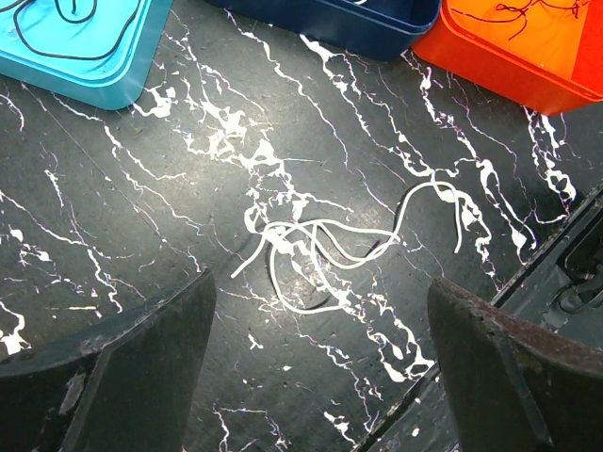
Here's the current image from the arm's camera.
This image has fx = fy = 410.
Before grasping, the arm should get the orange tray at [457, 46] into the image centre. Should the camera yaw right or left?

right

Would swinging the camera left bring the orange tray at [457, 46] closer to the middle of the image?

no

